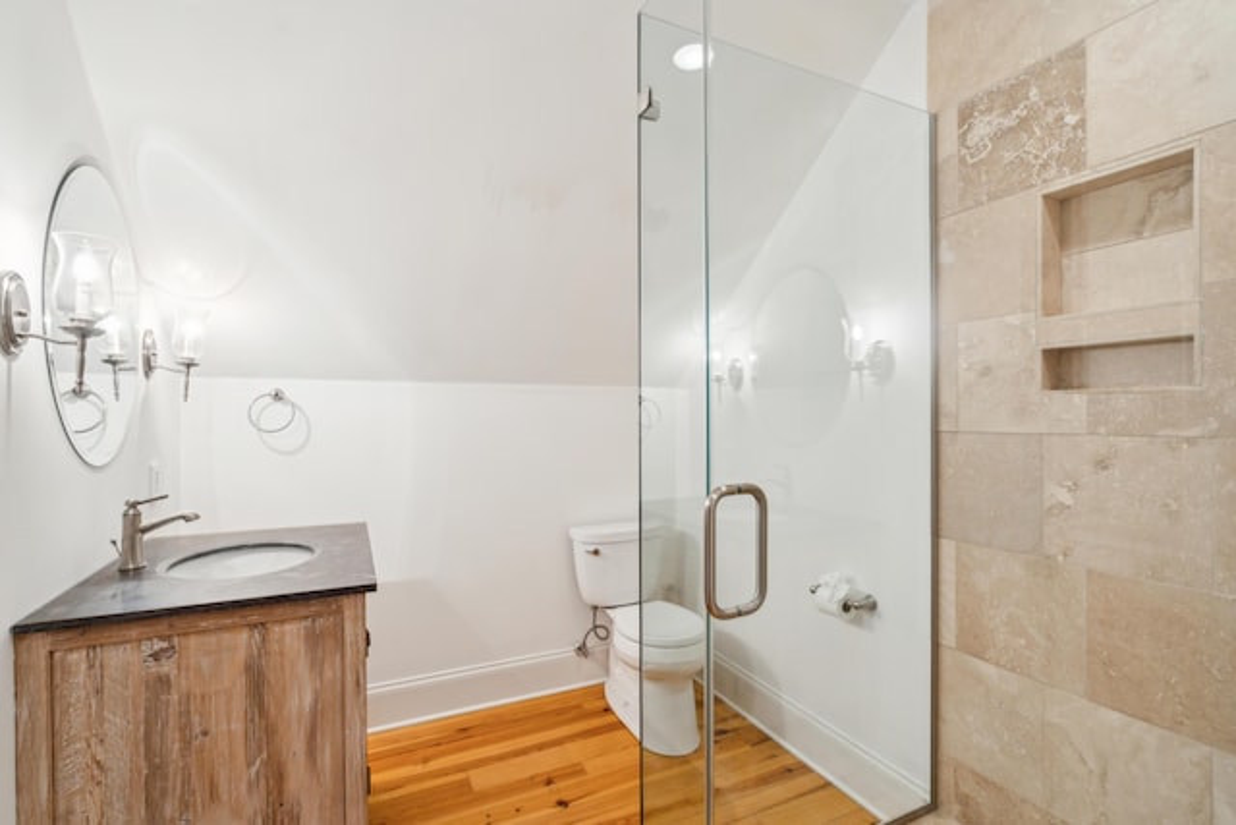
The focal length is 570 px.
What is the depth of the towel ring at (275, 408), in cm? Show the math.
Endpoints: (247, 410), (298, 410)
True size ≈ 19.5 cm
Size in pixels = 298 − 247 = 51 px
Distance = focal length × true size ÷ size in pixels = 570 × 19.5 ÷ 51 = 217.9 cm
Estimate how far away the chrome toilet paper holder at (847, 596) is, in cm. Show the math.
Endpoints: (808, 591), (878, 606)
True size ≈ 20.4 cm
Size in pixels = √((878 − 808)² + (606 − 591)²) = 72 px
Distance = focal length × true size ÷ size in pixels = 570 × 20.4 ÷ 72 = 161.5 cm
